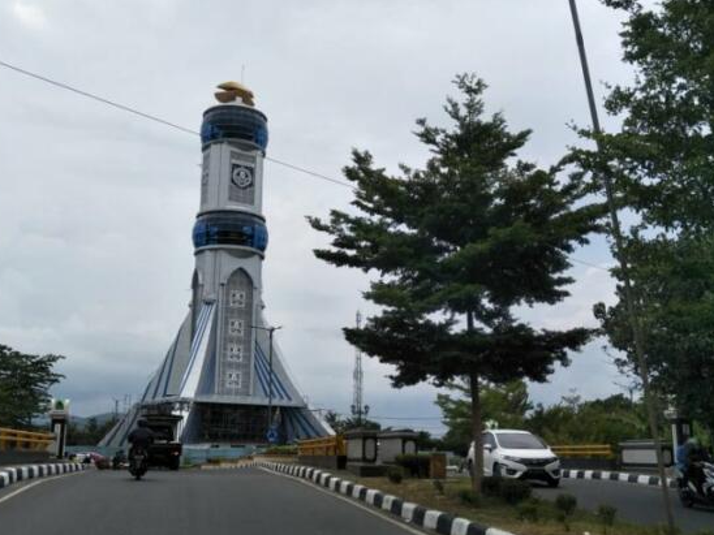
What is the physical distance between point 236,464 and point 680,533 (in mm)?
40335

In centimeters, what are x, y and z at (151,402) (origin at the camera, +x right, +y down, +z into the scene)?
(-2068, 1365, 7524)

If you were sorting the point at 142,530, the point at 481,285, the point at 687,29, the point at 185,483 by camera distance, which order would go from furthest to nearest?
1. the point at 185,483
2. the point at 481,285
3. the point at 142,530
4. the point at 687,29

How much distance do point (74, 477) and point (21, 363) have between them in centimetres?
2679

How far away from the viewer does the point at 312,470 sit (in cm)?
2111

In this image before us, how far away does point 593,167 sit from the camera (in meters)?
7.74

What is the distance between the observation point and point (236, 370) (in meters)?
78.7

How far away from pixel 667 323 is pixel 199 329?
64217 mm

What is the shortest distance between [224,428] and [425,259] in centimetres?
6665

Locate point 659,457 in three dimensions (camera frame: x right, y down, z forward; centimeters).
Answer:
(318, 200, 795)

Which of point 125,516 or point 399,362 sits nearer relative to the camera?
point 125,516

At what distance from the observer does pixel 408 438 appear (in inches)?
815

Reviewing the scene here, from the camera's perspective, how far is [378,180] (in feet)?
43.5

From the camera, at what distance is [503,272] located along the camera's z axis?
13097 millimetres

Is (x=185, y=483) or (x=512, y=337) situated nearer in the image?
(x=512, y=337)

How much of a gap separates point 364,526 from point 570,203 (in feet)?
21.7

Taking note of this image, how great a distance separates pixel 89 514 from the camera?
10.1m

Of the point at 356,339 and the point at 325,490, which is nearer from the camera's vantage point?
the point at 356,339

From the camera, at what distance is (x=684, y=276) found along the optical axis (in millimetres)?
7198

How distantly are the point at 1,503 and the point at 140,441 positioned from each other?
6.39 metres

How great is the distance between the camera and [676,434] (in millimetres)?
20557

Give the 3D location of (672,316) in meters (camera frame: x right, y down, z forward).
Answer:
(6.08, 0.95, 14.61)

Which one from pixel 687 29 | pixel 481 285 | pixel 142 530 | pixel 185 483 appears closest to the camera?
pixel 687 29
